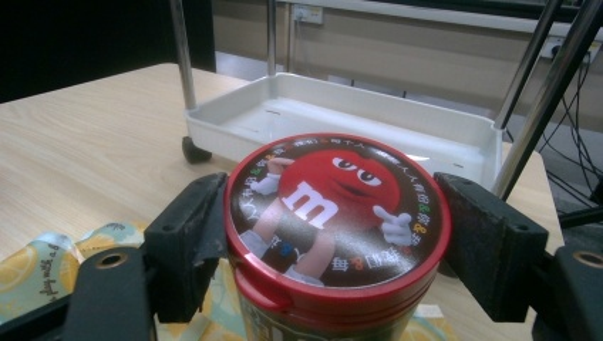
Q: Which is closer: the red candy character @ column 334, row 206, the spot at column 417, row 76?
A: The red candy character @ column 334, row 206.
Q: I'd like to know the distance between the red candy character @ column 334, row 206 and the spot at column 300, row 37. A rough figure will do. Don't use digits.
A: One thousand eight hundred ninety-one millimetres.
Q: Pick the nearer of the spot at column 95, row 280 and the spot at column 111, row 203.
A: The spot at column 95, row 280.
